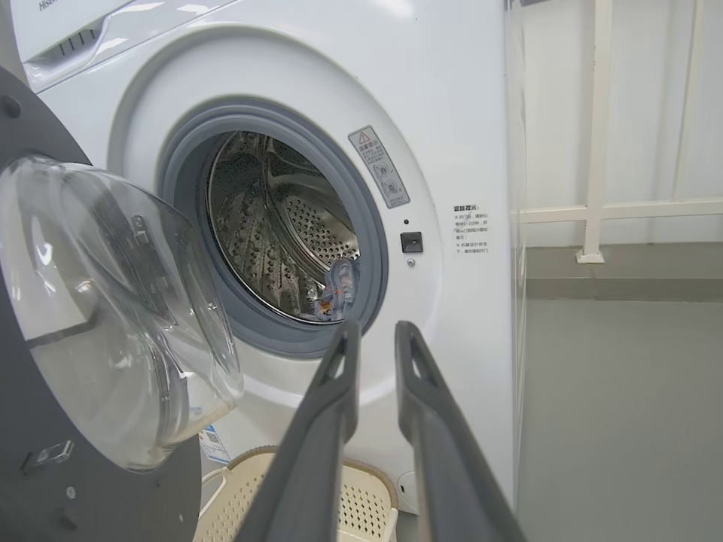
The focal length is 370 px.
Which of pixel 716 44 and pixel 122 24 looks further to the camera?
pixel 716 44

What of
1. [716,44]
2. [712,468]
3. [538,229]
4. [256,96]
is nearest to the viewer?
[256,96]

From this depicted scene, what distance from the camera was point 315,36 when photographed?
30.7 centimetres

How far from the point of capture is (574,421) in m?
0.650

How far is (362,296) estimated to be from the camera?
417 millimetres

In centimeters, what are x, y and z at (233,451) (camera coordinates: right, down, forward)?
(-22.7, 32.1, 65.3)

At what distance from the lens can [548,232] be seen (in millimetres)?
1039

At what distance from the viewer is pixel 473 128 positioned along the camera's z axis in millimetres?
290

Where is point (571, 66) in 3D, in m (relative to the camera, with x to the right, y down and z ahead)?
(0.483, -0.471, 0.826)

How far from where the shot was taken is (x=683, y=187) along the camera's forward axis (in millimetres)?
876

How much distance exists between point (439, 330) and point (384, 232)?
0.116 meters

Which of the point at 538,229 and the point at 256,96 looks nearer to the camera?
the point at 256,96

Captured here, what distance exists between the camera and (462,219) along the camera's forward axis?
0.323m

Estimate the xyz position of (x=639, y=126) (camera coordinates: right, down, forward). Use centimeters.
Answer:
(66.7, -34.6, 85.6)

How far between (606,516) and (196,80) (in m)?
0.756

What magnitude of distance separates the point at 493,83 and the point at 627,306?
918mm

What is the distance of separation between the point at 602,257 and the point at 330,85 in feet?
3.152

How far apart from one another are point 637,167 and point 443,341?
86.0 cm

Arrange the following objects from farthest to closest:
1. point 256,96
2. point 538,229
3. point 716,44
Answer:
point 538,229, point 716,44, point 256,96

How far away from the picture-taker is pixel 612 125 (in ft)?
2.868

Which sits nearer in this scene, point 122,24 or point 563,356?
point 122,24

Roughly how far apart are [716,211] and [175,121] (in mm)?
1171

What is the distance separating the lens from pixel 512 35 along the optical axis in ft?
0.932
